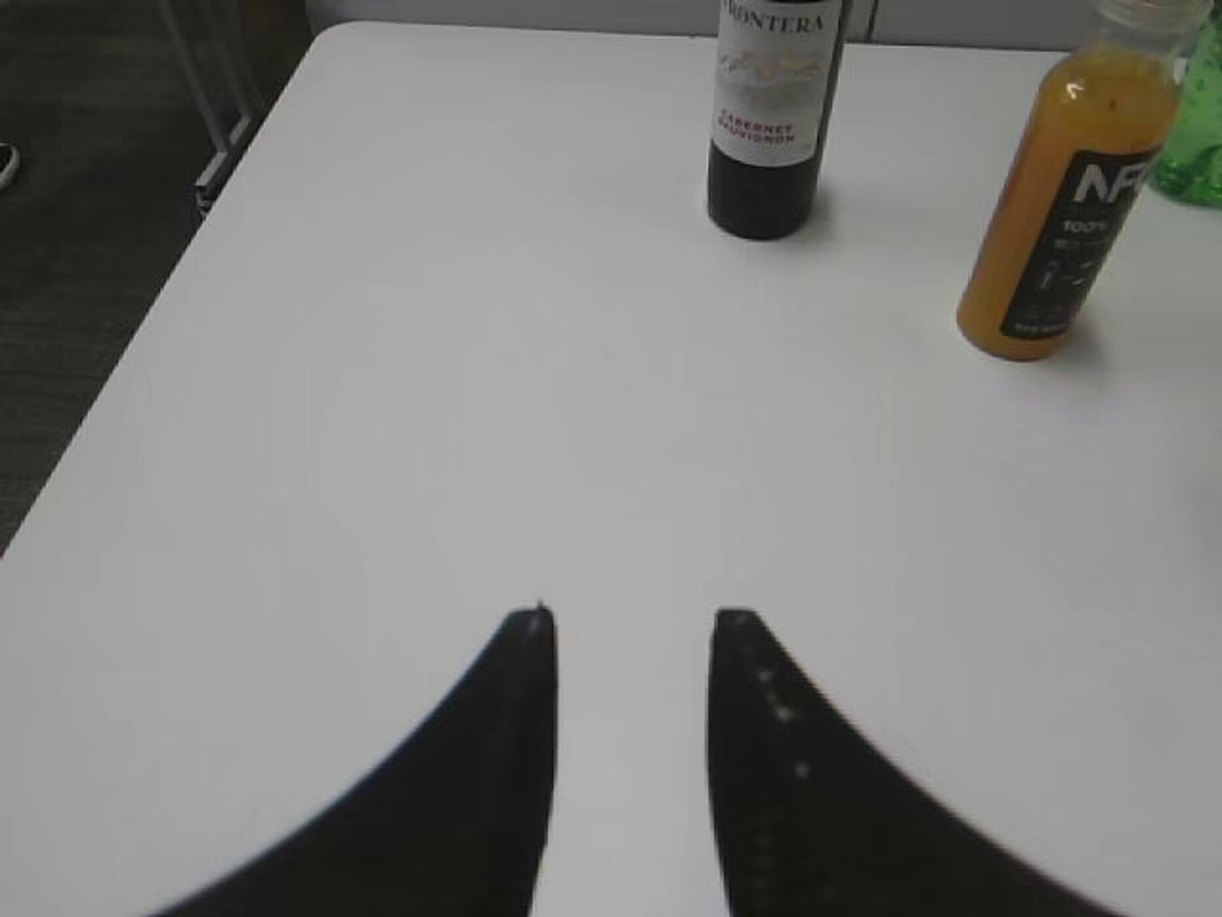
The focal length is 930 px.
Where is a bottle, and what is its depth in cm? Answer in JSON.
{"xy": [1104, 104], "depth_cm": 35.9}
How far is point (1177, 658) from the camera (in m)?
0.353
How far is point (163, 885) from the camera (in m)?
0.311
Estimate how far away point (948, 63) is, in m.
0.638
